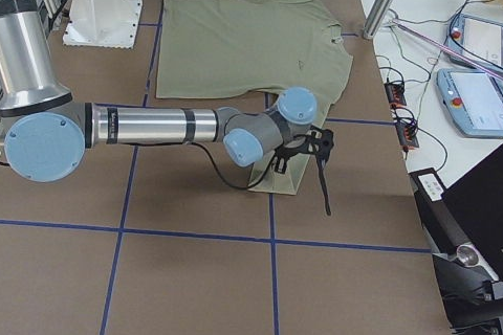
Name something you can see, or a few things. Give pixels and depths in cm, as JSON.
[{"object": "black laptop", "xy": [484, 215], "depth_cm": 89.7}, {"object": "black monitor stand", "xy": [475, 304], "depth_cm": 97.4}]
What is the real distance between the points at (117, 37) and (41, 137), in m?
0.899
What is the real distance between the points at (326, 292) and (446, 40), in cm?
118.9
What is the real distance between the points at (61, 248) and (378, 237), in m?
0.824
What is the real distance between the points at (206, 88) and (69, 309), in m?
0.753
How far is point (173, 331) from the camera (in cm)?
88.7
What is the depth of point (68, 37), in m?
1.419
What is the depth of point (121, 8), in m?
1.417
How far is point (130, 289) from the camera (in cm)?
93.7
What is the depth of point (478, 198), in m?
0.901
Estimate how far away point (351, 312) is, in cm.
90.8
